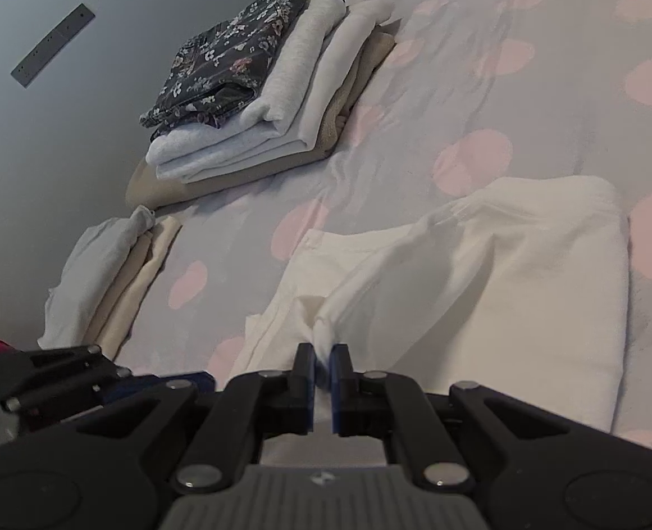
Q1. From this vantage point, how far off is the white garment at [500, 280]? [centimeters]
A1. 19.2

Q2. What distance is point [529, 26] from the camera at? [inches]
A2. 14.5

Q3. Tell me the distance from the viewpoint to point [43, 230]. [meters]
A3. 1.280

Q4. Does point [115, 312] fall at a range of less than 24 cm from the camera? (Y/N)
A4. N

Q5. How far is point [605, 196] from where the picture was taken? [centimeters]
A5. 18.7

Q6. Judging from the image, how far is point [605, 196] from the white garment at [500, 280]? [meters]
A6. 0.079

